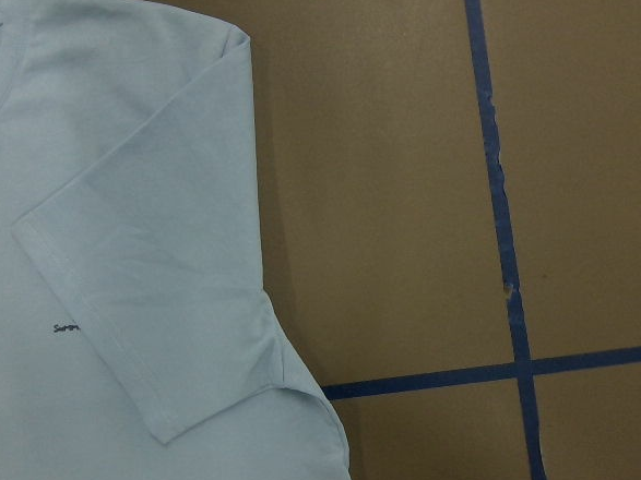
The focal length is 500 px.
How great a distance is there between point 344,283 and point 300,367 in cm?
6.1

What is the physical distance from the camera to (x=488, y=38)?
330 millimetres

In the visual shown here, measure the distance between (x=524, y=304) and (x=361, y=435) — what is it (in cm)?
13.5

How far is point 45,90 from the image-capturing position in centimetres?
34.2

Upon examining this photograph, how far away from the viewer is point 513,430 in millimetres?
325

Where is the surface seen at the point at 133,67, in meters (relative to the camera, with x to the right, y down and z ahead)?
(-0.127, -0.117, 0.340)

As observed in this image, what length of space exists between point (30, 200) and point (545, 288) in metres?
0.35

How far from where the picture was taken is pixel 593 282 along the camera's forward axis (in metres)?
0.33

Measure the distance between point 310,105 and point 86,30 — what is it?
163mm

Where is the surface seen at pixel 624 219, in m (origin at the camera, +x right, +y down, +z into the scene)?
(0.193, -0.013, 0.324)

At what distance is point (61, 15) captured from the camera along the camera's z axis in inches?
13.47

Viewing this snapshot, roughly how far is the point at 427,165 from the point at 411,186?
0.02 metres

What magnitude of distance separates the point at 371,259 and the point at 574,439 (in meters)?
0.17

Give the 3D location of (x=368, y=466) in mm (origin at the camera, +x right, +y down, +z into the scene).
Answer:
(31, 147, 329)

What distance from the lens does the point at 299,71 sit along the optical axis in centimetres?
33.6

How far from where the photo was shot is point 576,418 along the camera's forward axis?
0.32 metres

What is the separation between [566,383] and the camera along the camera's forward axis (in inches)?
12.76

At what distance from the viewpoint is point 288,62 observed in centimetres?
33.6
